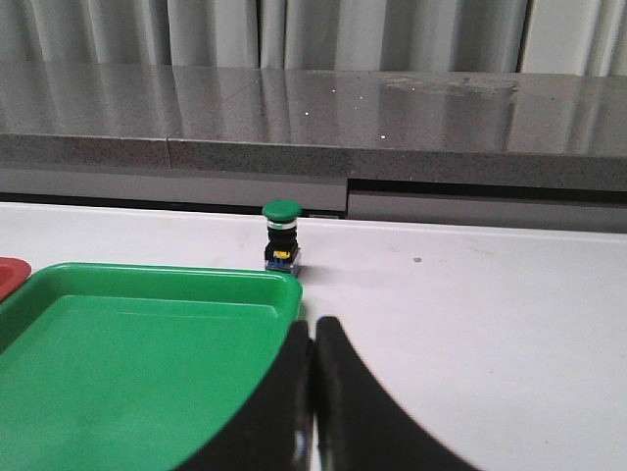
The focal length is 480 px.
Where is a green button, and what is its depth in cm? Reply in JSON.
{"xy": [281, 210], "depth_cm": 45.6}
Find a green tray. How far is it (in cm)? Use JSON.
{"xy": [129, 362], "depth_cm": 37.5}
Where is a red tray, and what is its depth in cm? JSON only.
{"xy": [14, 269], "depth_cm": 43.9}
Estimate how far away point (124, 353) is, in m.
0.385
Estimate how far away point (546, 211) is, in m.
0.576
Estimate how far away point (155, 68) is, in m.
1.122
